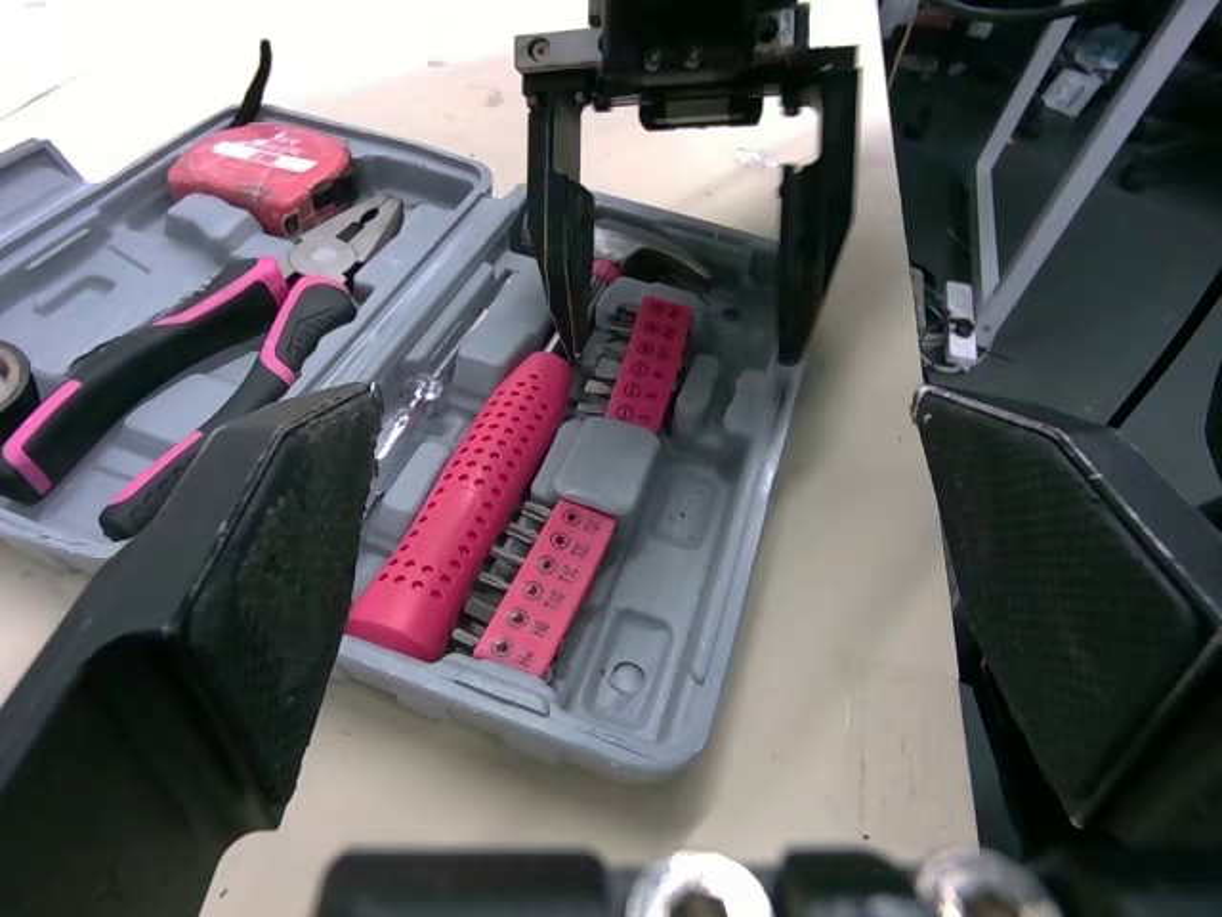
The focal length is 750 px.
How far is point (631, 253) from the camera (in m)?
0.262
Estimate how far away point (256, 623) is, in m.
0.063
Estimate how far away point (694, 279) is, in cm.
26.3
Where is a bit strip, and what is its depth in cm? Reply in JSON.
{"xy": [640, 365], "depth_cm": 22.4}
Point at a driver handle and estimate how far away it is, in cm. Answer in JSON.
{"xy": [468, 497], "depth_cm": 18.5}
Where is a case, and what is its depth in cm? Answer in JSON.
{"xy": [669, 575], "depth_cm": 18.8}
